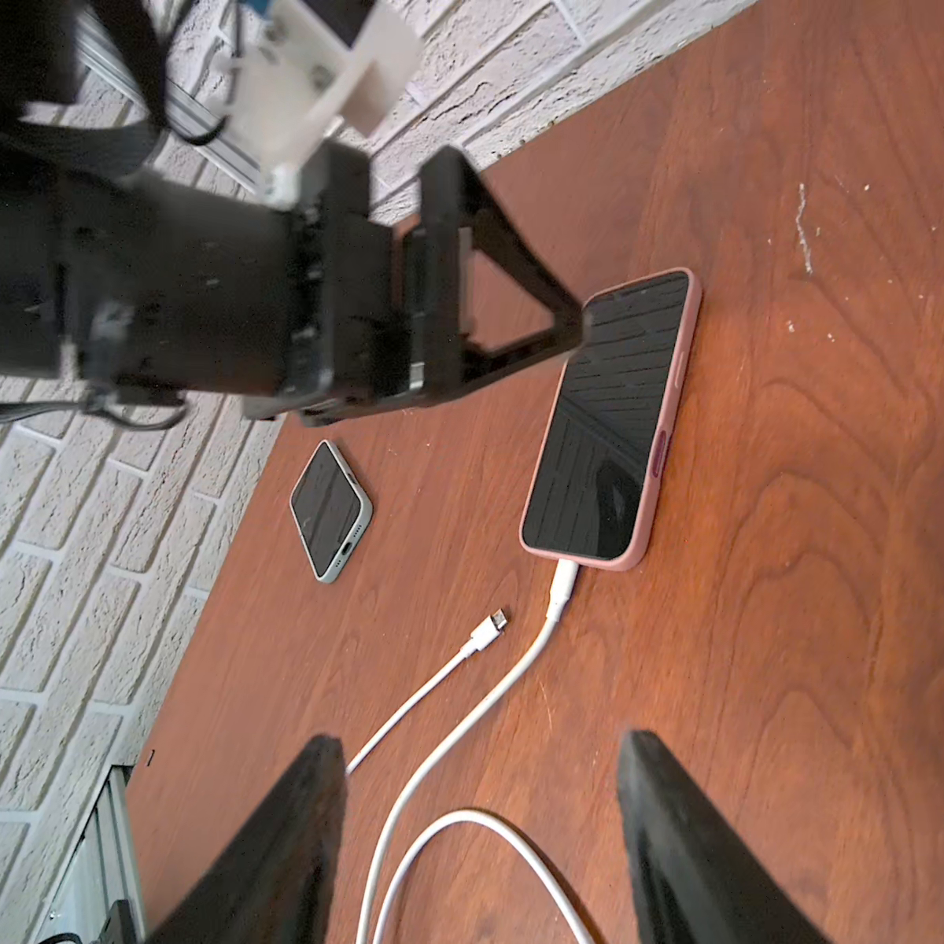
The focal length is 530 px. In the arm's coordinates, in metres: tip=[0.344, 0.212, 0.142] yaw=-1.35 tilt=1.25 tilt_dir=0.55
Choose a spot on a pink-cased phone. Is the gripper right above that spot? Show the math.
Pink-cased phone: pixel (625, 562)
Where the gripper would land: (772, 825)
Offset right in the picture ≈ -0.032 m
Offset up in the picture ≈ 0.094 m
Picture right, in the arm's axes = (cos(yaw), sin(yaw)) = (cos(-1.35), sin(-1.35)) = (0.219, -0.976)
Picture up, in the arm's axes = (-sin(yaw), cos(yaw)) = (0.976, 0.219)
Move = offset right × picture right + offset up × picture up = -0.032 × (0.219, -0.976) + 0.094 × (0.976, 0.219) = (0.085, 0.052) m
New position = tip + move = (0.344, 0.212) + (0.085, 0.052) = (0.429, 0.264) m
Length of the move = √(0.085² + 0.052²) = 0.100 m
Lined up (within 0.02 m)? 0.100 ≥ 0.02, so no
